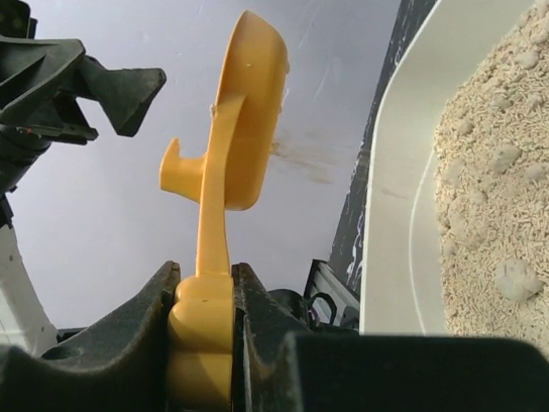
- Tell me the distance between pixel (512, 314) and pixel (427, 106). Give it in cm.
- 23 cm
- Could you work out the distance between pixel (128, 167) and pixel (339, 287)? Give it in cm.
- 42 cm
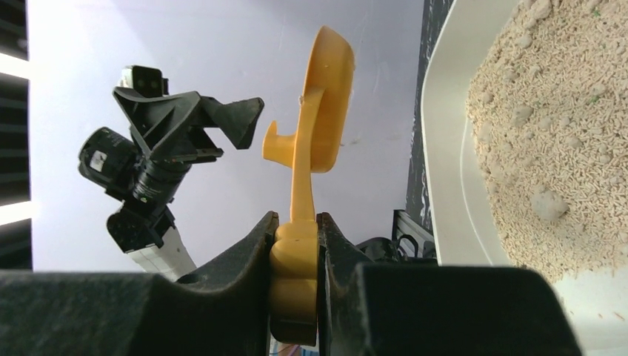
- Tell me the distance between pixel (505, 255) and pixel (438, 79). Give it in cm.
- 24 cm
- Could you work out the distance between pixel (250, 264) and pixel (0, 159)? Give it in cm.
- 276 cm
